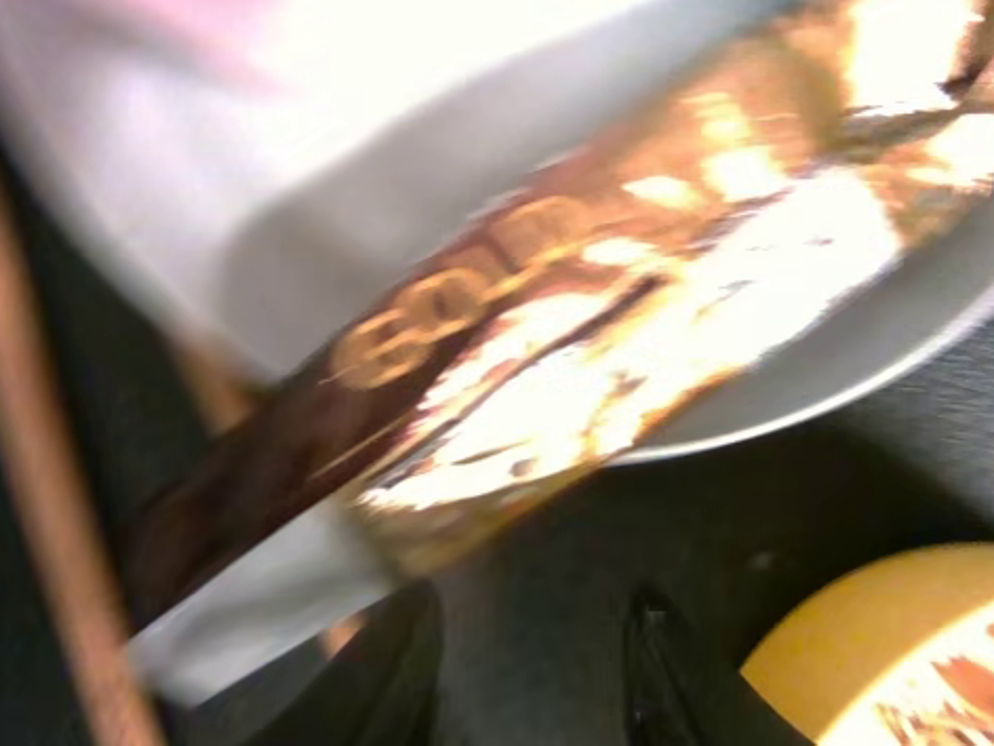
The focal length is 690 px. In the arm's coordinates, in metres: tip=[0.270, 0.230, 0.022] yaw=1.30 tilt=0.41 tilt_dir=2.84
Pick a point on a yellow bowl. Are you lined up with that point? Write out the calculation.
Yellow bowl: at (885, 620)
Where the gripper would land: (524, 550)
Offset right in the image ≈ 0.054 m
Offset up in the image ≈ -0.004 m
Image right, in the arm's axes = (cos(yaw), sin(yaw)) = (cos(1.30), sin(1.30)) = (0.267, 0.964)
Image up, in the arm's axes = (-sin(yaw), cos(yaw)) = (-0.964, 0.267)
Move = offset right × image right + offset up × image up = 0.054 × (0.267, 0.964) + (-0.004) × (-0.964, 0.267) = (0.018, 0.051) m
Target = tip + move = (0.270, 0.230) + (0.018, 0.051) = (0.288, 0.281) m
Length of the move = √(0.018² + 0.051²) = 0.054 m
Lined up (within 0.02 m)? 0.054 ≥ 0.02, so no
